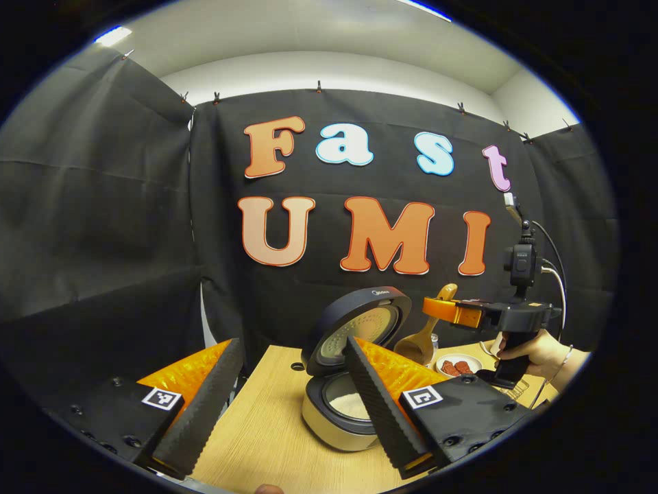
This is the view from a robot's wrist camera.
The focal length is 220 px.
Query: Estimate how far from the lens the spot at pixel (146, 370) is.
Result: about 17.1 inches
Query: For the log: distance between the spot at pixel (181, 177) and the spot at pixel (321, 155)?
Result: about 23.7 inches
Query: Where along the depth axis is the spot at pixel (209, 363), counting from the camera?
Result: about 3.8 inches
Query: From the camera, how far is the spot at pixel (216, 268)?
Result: about 33.9 inches
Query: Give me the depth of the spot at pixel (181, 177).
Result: about 29.0 inches
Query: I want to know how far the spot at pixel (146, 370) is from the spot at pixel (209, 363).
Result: about 29.7 inches
